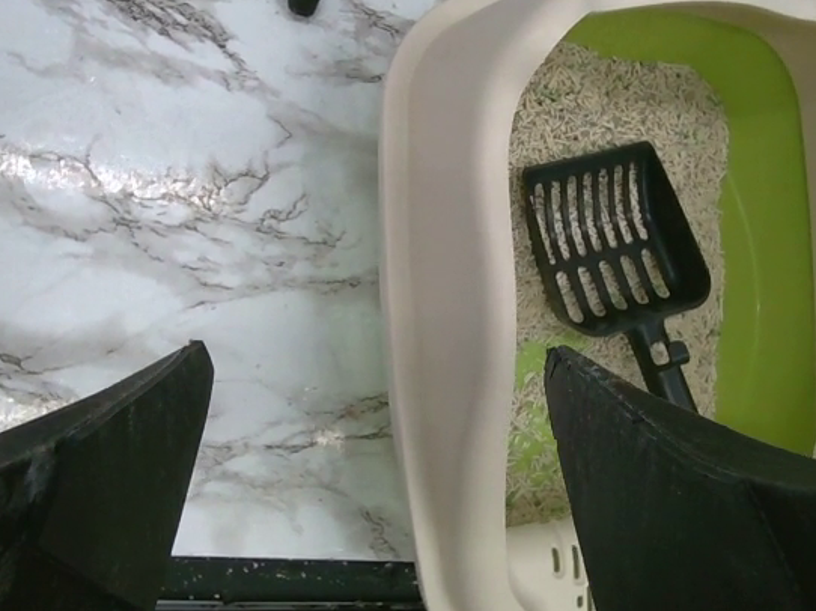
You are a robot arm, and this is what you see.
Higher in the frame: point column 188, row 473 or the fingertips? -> The fingertips.
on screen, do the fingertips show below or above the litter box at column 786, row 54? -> Below.
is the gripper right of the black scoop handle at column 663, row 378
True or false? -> False.
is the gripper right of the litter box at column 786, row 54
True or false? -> False.
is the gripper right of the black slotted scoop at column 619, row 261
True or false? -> False.
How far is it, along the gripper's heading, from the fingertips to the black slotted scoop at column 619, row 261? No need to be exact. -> About 18 centimeters.
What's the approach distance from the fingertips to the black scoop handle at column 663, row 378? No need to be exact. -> About 10 centimeters.
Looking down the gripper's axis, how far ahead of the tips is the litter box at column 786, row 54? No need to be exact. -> About 24 centimeters.
